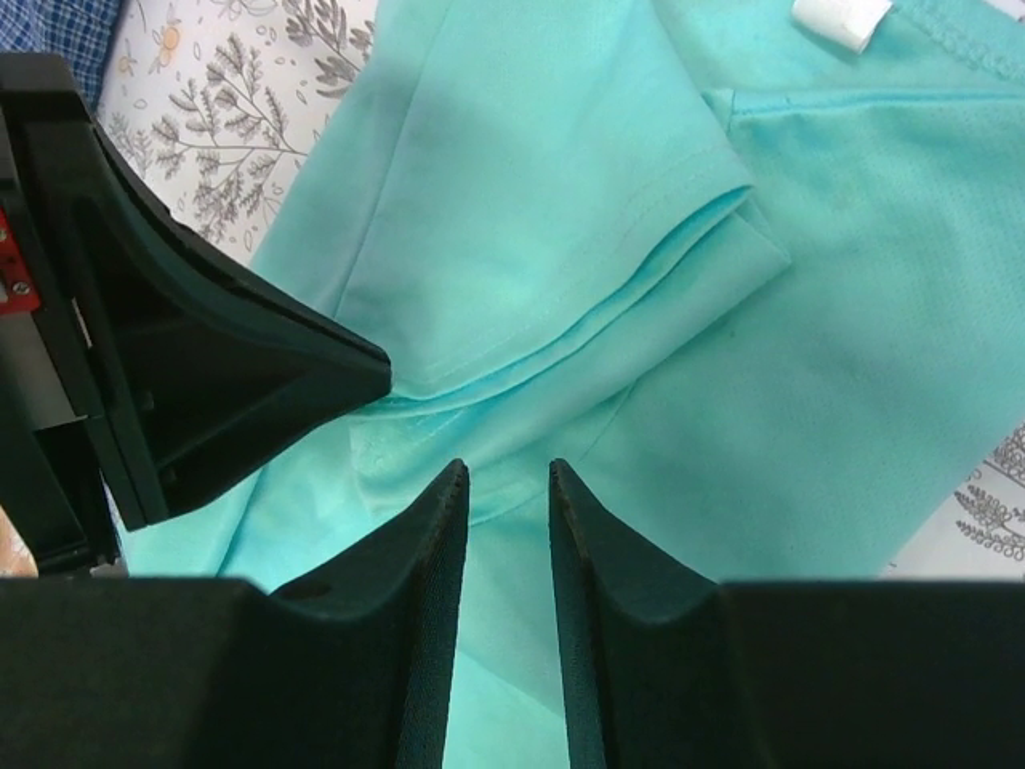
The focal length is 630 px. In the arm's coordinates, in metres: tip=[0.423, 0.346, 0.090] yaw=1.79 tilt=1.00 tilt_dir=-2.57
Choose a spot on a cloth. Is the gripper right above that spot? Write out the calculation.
Cloth: at (689, 249)
Spot straight below the gripper: (600, 456)
Gap right in the picture ≈ 0.035 m
Gap up in the picture ≈ 0.057 m
Picture right, in the arm's axes = (cos(yaw), sin(yaw)) = (cos(1.79), sin(1.79)) = (-0.217, 0.976)
Picture up, in the arm's axes = (-sin(yaw), cos(yaw)) = (-0.976, -0.217)
Move = gap right * picture right + gap up * picture up = 0.035 * (-0.217, 0.976) + 0.057 * (-0.976, -0.217) = (-0.063, 0.022) m
Target = tip + move = (0.423, 0.346) + (-0.063, 0.022) = (0.360, 0.368) m
Length of the move = sqrt((-0.063)^2 + 0.022^2) = 0.067 m
Lined up (within 0.02 m)? 0.067 >= 0.02, so no
